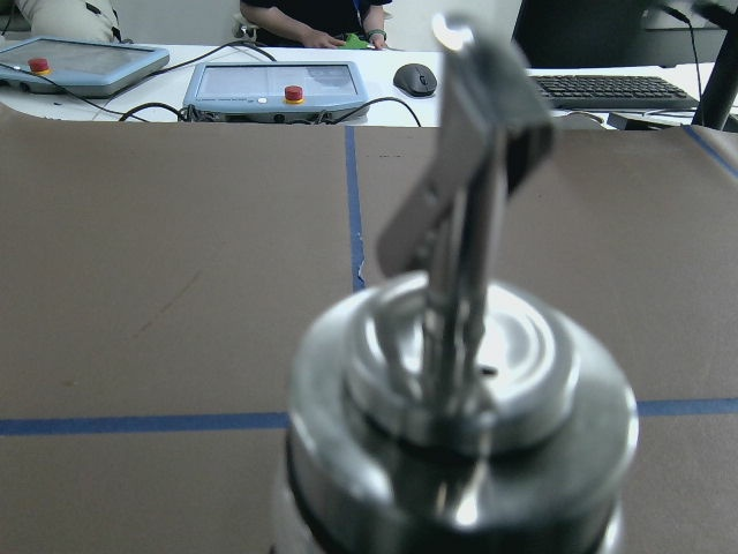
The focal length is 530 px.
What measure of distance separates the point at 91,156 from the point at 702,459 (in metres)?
0.544

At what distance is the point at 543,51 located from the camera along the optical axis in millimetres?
688

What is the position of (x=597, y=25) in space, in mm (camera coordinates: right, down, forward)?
(292, -320, 684)

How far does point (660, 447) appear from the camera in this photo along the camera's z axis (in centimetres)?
28.3

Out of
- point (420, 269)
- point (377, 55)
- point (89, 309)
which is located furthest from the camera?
point (377, 55)

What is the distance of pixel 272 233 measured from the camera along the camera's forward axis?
426mm

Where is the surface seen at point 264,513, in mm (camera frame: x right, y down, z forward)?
(-48, 109, 244)

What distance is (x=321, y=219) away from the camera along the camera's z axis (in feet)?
1.461

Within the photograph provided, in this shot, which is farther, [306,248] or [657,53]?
[657,53]

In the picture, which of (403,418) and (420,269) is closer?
(403,418)

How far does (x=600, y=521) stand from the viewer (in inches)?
5.18

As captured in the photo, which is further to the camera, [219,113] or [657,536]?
[219,113]

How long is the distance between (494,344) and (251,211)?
34.5cm

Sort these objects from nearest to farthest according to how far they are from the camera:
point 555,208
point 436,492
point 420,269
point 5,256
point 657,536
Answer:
point 436,492, point 420,269, point 657,536, point 5,256, point 555,208

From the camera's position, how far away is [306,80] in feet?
3.098

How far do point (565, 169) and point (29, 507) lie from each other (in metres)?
0.516

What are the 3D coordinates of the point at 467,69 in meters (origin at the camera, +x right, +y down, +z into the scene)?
(0.020, -0.042, 0.110)

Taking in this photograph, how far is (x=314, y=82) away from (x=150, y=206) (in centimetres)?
56.7

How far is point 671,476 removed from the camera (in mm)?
270

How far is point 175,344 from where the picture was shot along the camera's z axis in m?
0.324

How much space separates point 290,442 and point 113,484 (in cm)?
15.3

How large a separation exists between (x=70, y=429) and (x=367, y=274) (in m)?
0.207

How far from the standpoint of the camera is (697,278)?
1.336 feet
